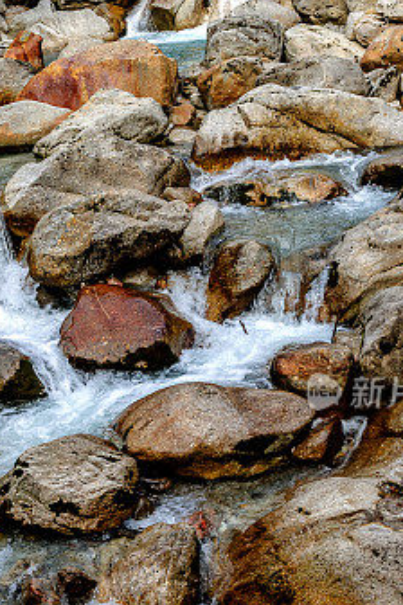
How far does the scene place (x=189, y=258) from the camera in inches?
332

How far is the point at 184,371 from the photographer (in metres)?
7.33

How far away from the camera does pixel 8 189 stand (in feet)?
30.9

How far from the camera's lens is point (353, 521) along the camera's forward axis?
179 inches

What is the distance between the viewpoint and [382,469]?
205 inches

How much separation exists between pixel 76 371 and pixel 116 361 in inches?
16.9

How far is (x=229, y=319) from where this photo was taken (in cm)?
796

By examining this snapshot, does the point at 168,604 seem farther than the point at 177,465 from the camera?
No

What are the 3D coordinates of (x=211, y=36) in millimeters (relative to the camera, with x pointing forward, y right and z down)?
(13967, 109, -4561)

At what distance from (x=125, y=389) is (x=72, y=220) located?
2.25 m

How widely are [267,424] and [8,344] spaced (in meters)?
3.02

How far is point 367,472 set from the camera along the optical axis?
526 centimetres

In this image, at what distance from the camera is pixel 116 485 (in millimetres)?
5391

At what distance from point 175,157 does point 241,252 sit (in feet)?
8.13

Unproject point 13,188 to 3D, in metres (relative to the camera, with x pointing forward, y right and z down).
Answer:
(9.35, -2.33, -1.39)

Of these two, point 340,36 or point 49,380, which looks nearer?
point 49,380

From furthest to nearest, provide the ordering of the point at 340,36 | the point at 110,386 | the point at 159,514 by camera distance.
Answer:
the point at 340,36 > the point at 110,386 > the point at 159,514

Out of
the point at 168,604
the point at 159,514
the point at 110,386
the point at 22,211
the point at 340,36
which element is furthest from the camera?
the point at 340,36

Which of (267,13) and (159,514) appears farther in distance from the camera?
(267,13)

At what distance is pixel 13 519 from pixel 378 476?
2561mm

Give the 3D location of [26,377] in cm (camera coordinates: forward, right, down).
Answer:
(717, -170, 73)

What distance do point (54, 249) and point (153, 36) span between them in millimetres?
11395

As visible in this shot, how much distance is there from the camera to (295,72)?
40.7ft
